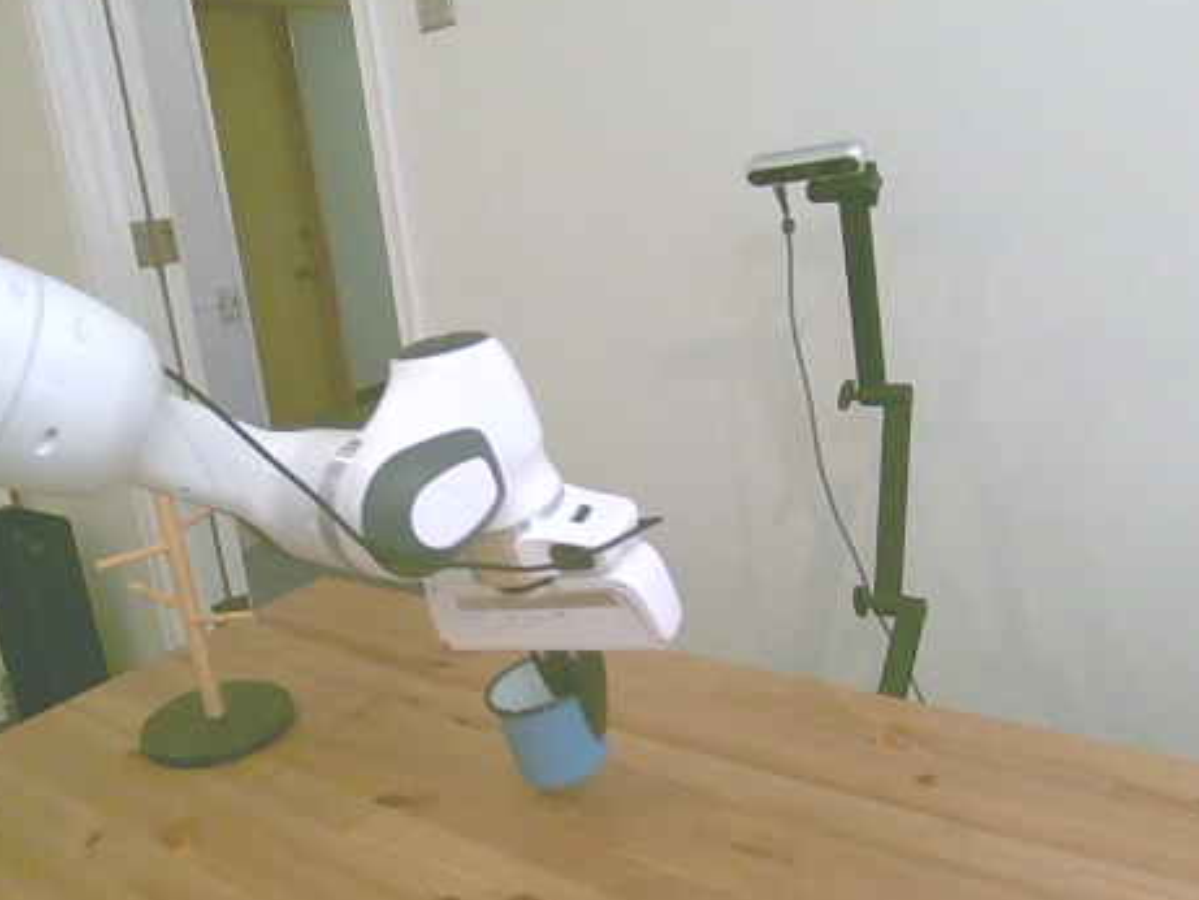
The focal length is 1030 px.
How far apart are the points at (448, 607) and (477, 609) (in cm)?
2.4
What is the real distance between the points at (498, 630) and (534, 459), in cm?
16.0
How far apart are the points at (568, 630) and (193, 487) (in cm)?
28.9
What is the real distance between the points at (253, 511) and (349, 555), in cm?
8.6
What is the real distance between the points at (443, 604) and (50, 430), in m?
0.384
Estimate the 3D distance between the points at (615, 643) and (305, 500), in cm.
24.7
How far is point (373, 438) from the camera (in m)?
0.659
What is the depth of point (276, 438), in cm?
71.4
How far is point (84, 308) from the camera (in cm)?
50.4
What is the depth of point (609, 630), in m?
0.741
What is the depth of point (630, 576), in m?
0.701
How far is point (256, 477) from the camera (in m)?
0.695
